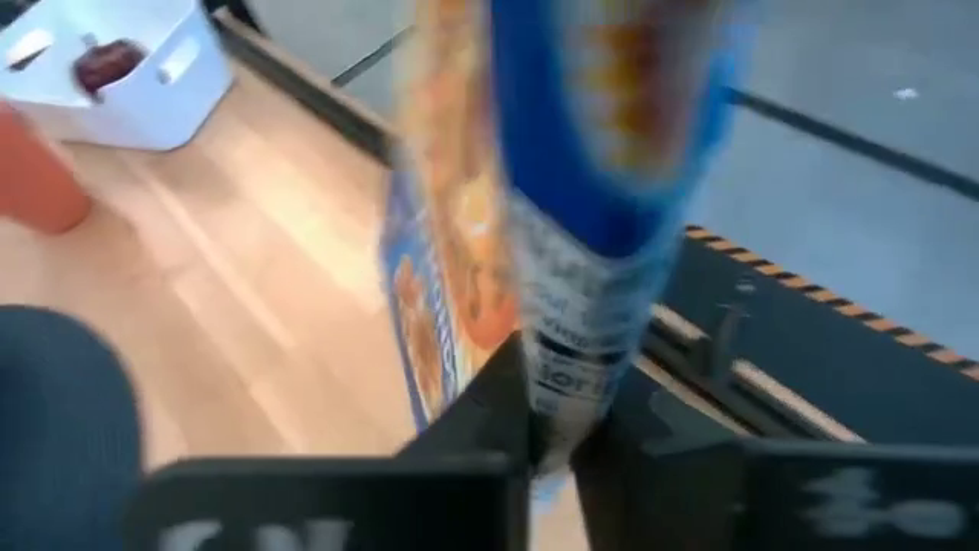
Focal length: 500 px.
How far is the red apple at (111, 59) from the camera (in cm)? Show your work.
True size: about 5.8 cm
Edge pixels: (78, 84), (132, 44)
Size in the image = sqrt((132 - 78)^2 + (84 - 44)^2) = 67 px
Distance from the camera = focal length * true size / size in the image = 500 * 5.8 / 67 = 43.3 cm
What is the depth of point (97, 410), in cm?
34.4
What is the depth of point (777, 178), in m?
1.458
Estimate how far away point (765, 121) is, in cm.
158.3
